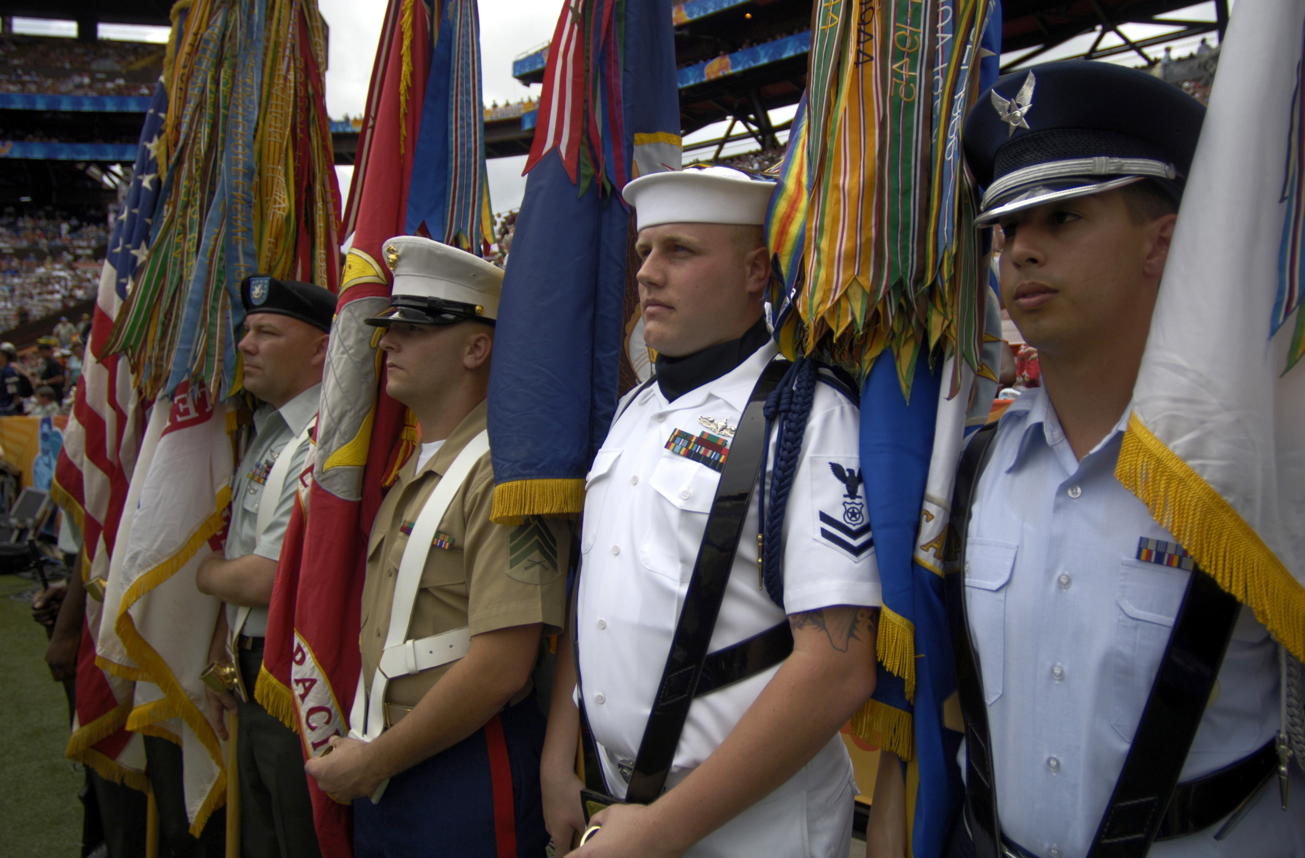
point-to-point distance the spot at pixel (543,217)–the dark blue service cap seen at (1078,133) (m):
0.94
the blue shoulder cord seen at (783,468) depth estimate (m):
1.23
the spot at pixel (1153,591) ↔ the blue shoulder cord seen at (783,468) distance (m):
0.47
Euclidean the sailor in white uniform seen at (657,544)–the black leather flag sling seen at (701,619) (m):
0.13
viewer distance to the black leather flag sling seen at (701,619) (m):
1.25
